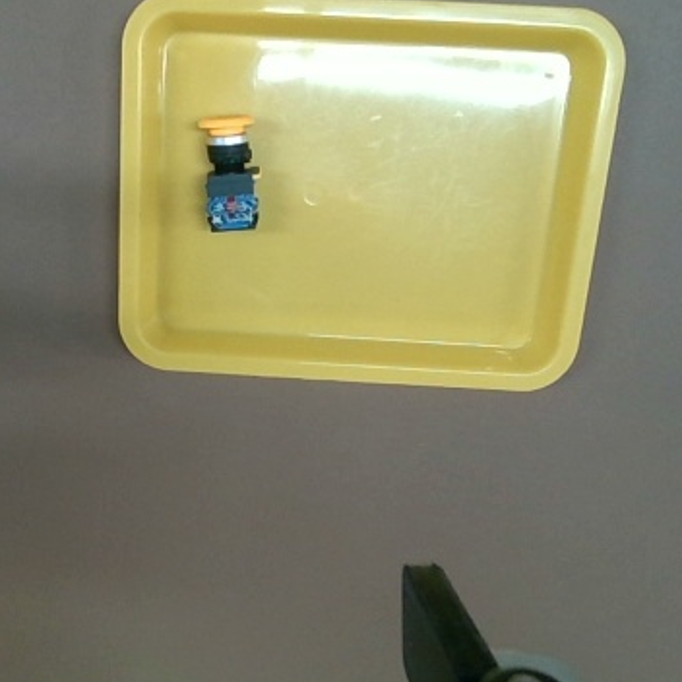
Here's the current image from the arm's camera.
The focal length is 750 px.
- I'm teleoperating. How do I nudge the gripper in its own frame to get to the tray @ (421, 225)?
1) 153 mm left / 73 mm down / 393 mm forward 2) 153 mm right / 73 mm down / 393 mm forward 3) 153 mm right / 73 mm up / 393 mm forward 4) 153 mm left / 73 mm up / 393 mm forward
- 3)
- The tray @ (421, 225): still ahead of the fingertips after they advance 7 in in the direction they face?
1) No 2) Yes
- 2)
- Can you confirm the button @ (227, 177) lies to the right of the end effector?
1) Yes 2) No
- 1)
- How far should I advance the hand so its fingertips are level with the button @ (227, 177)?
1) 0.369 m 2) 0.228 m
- 1)
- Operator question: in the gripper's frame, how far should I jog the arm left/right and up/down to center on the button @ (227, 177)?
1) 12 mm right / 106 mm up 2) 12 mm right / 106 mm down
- 1)
